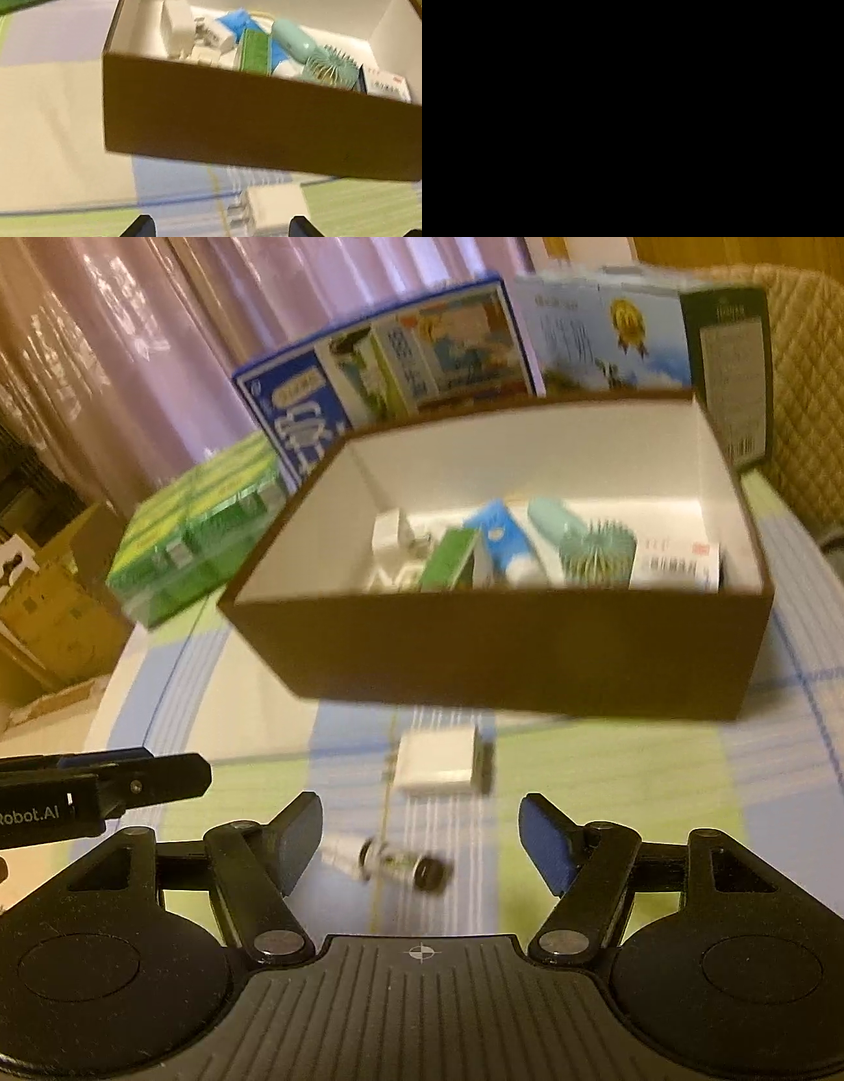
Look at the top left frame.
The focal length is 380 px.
Where along the depth axis is the brown box at (283, 133), counting from the camera, in mm?

The picture puts the brown box at (283, 133) at a depth of 311 mm.

please estimate depth for the white plug at (176, 26)
Use mm.

The distance between the lens and the white plug at (176, 26) is 386 mm.

teleop here, will the white charger at (275, 205) fit between the pads at 20 mm open? (Y/N)

N

Next: the white charger at (275, 205) or the green carton at (255, 51), which is closer to the camera?

Between the white charger at (275, 205) and the green carton at (255, 51), the one more in the foreground is the white charger.

how long is the white charger at (275, 205)
Use mm.

The span of the white charger at (275, 205) along its longest direction is 68 mm.

Which sits in front relative to the camera, the table at (28, 123) or the pale teal fan at (327, 62)?

In the depth comparison of the table at (28, 123) and the pale teal fan at (327, 62), the closer one is the table.

